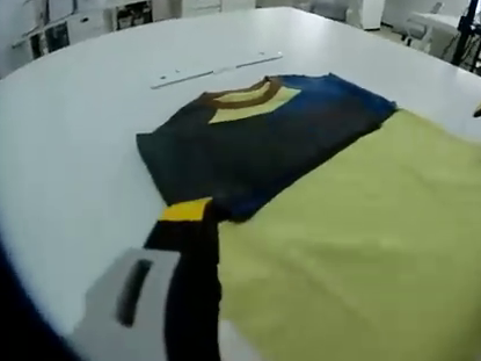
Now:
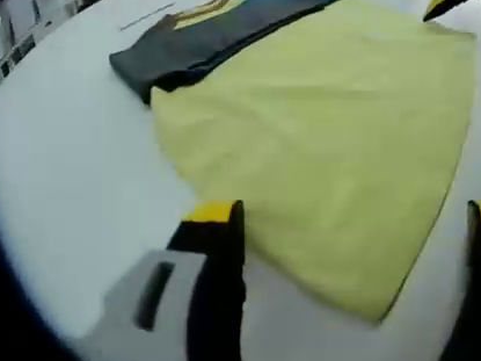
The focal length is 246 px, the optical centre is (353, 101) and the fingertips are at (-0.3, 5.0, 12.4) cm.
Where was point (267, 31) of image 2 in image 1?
[321, 158]
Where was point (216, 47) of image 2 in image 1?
[264, 172]
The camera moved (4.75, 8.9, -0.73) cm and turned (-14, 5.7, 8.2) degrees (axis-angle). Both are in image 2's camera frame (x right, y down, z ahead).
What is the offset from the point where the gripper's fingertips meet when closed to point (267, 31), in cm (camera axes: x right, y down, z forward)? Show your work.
In image 1: (321, 158)
Lens distortion: too large to triangulate
Depth by eye ≈ 28.0 cm
Right of the camera ≈ -10.6 cm
Down from the camera ≈ -8.5 cm
Offset = (right, down, depth) - fingertips = (-10.6, -8.5, 28.0) - (-0.3, 5.0, 12.4) = (-10.3, -13.5, 15.6) cm
Between the fingers? no
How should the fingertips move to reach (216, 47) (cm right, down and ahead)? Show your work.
In image 1: (264, 172)
Lens distortion: too large to triangulate
Depth by eye ≈ 23.7 cm
Right of the camera ≈ -15.2 cm
Down from the camera ≈ -6.0 cm
Offset = (right, down, depth) - fingertips = (-15.2, -6.0, 23.7) - (-0.3, 5.0, 12.4) = (-14.9, -11.0, 11.3) cm
Between the fingers? no
